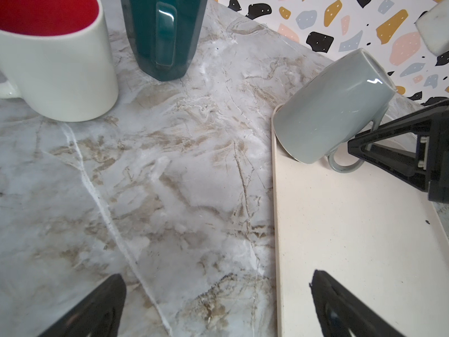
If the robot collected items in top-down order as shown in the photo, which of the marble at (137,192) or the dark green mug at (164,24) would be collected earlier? The dark green mug
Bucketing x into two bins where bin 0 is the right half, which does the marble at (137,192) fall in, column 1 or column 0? Column 1
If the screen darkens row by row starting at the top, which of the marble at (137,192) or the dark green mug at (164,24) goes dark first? The dark green mug
